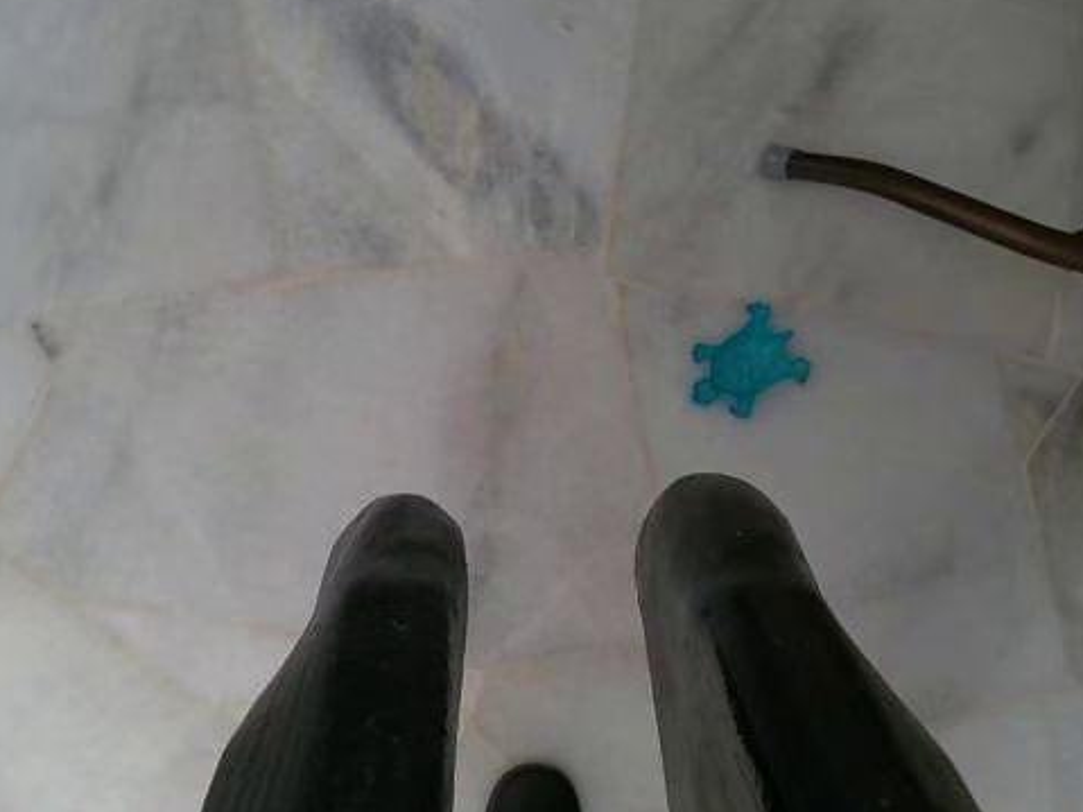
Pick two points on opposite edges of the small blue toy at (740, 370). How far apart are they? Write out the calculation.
Actual size: about 9.2 cm
Endpoints: (696, 404), (792, 332)
Size in pixels = sqrt((792 - 696)^2 + (404 - 332)^2) = 120 px
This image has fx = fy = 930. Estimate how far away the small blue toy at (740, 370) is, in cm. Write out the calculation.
Depth = focal length * actual size / size in pixels = 930 * 9.2 / 120 = 71.3 cm
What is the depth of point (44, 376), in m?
0.677
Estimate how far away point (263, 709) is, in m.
0.071
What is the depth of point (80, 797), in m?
0.641
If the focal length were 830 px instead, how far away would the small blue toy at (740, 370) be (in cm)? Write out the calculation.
Depth = focal length * actual size / size in pixels = 830 * 9.2 / 120 = 63.6 cm
